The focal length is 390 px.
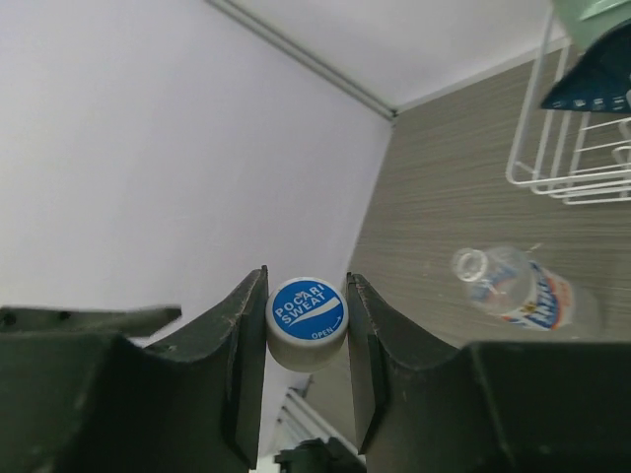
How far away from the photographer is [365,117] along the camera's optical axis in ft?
3.175

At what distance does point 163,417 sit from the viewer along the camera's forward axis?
5.2 cm

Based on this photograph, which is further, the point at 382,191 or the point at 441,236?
the point at 382,191

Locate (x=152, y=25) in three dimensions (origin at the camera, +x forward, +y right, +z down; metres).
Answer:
(0.736, -0.317, -0.406)

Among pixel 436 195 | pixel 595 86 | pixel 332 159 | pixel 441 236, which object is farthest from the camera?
pixel 332 159

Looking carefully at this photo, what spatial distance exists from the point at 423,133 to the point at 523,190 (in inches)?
12.19

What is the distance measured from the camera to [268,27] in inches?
32.59

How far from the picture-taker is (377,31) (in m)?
0.744

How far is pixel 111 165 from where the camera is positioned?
0.710 metres

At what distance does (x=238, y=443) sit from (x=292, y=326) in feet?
0.143

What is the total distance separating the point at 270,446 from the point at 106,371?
94.3 cm

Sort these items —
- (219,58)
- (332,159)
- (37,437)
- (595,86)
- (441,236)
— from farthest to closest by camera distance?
(332,159), (219,58), (441,236), (595,86), (37,437)

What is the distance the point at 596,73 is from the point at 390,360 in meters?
0.472

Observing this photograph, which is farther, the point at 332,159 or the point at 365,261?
the point at 332,159

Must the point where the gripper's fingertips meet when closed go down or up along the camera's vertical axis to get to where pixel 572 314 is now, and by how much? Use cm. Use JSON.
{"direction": "down", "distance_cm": 6.0}

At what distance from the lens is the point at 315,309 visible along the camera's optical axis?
0.130 meters

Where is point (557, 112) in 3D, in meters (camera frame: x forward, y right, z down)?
(0.555, 0.350, -0.179)

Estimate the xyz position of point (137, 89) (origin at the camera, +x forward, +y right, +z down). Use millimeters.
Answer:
(727, -340, -279)

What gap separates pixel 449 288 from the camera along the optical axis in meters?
0.606

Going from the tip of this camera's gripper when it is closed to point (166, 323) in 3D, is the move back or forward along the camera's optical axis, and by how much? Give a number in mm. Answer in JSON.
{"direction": "forward", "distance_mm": 126}

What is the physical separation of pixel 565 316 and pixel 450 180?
1.196 feet

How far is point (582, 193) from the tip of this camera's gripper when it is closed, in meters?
0.408

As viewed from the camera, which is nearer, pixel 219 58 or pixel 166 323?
pixel 166 323

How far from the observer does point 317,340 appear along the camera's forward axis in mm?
122

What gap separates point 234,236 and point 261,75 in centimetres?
35.8

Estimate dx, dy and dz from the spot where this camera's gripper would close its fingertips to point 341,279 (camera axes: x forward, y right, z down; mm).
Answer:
(744, 60, 82)

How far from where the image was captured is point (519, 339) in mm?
481
